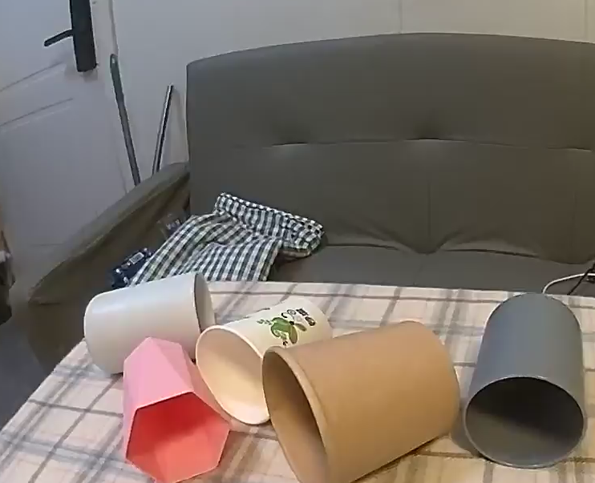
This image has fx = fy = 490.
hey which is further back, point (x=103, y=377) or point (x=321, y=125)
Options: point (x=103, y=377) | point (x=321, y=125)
point (x=321, y=125)
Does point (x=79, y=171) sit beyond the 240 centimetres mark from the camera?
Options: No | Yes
No
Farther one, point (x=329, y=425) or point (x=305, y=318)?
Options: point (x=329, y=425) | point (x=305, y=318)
point (x=305, y=318)
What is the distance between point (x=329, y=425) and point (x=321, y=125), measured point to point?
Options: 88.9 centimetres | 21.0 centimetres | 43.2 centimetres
88.9 centimetres
